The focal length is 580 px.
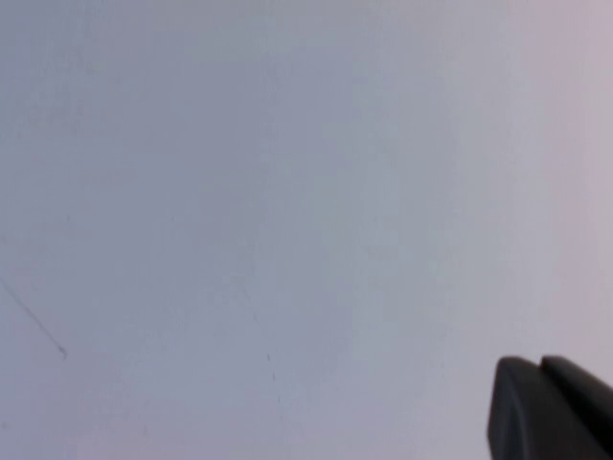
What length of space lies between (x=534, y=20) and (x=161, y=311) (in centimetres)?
43.2

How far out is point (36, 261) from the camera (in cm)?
52.1

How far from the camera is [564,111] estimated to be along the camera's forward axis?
544mm

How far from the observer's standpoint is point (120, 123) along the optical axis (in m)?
0.52

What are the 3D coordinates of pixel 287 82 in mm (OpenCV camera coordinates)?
(-15, -145, 526)

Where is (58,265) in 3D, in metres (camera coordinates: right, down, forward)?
(-0.219, 0.020, 0.523)

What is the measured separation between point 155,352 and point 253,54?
0.29 metres

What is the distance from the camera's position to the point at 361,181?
54.1 centimetres

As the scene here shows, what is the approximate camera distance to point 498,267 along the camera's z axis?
562 mm

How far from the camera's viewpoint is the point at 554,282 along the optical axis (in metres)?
0.57

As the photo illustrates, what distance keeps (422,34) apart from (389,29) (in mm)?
31

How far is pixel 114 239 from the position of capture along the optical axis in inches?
20.69

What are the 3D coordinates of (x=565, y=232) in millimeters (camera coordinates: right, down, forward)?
(250, -10, 561)

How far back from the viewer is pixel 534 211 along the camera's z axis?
1.824ft

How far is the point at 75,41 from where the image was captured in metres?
0.51

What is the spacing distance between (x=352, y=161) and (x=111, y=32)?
0.24m

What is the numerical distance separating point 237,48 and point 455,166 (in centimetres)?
22.7

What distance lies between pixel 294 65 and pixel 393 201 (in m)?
0.15
